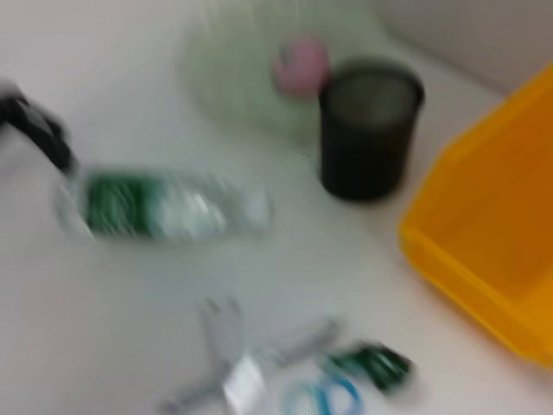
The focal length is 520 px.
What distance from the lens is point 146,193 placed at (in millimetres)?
475

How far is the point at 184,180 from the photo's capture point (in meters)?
0.52

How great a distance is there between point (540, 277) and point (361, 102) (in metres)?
0.20

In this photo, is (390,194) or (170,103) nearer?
(390,194)

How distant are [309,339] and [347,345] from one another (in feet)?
0.10

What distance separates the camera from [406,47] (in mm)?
612

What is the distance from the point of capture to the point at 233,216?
19.22 inches

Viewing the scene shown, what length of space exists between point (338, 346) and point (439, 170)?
0.494 ft

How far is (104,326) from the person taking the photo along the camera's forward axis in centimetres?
42.4

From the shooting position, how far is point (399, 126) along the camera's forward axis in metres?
0.40

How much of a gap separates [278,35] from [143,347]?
392 mm

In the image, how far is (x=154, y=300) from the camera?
17.17 inches

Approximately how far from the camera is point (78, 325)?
426 mm

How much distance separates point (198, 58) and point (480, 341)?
0.42 meters

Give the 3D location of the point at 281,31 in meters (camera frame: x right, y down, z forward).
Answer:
(-0.001, -0.209, 0.620)

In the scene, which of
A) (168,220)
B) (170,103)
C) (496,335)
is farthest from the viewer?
(170,103)

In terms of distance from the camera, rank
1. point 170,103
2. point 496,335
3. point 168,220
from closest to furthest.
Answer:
point 496,335 < point 168,220 < point 170,103

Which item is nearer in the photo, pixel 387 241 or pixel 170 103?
pixel 387 241

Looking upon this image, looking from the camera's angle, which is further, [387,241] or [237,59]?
[237,59]

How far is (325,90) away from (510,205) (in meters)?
0.19

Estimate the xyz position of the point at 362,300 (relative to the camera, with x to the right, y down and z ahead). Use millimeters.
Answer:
(64, 74, 421)

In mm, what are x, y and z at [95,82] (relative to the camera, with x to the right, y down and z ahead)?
(-231, -156, 651)

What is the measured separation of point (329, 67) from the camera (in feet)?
1.89
